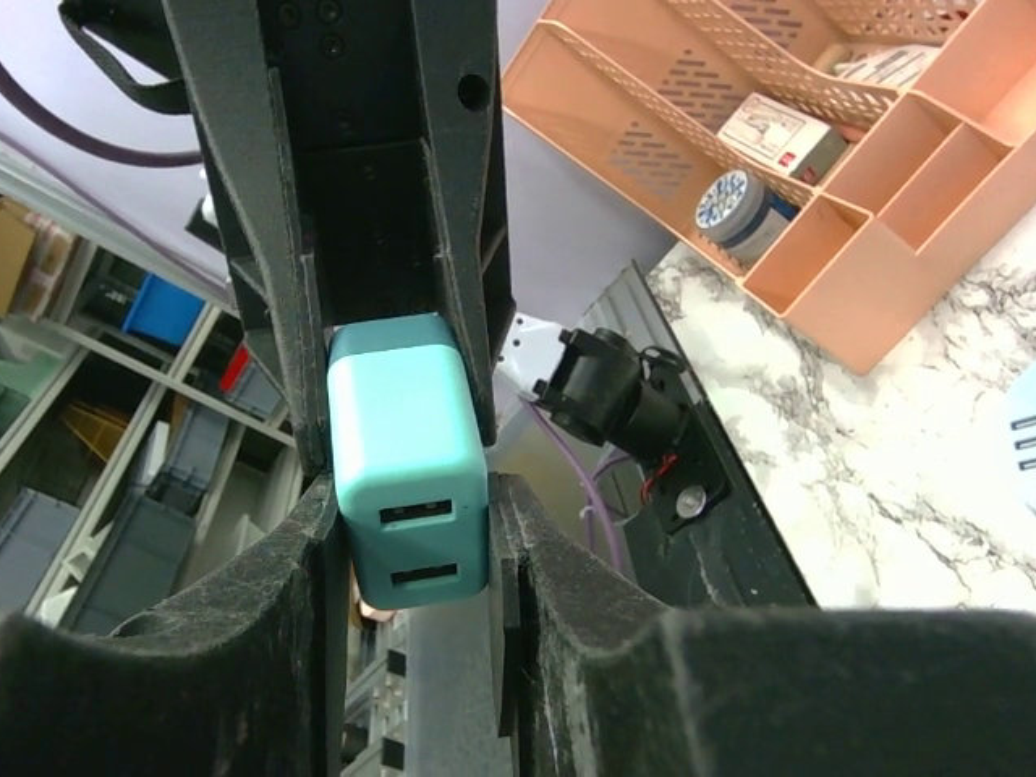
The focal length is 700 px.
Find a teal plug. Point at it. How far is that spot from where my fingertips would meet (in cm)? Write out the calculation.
Where the fingertips would meet: at (427, 480), depth: about 14.9 cm
Teal plug: at (410, 465), depth: about 11.9 cm
Ahead = object depth - fingertip depth = 11.9 - 14.9 = -3.0 cm
Right of the fingertips: about -0.2 cm
Down from the fingertips: about -0.6 cm
Straight-line distance = sqrt(ahead^2 + right^2 + down^2) = sqrt((-3.0)^2 + (-0.2)^2 + (-0.6)^2) = 3.1 cm
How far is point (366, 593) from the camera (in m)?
0.08
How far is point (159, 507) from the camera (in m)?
2.27
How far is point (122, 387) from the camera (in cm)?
257.5
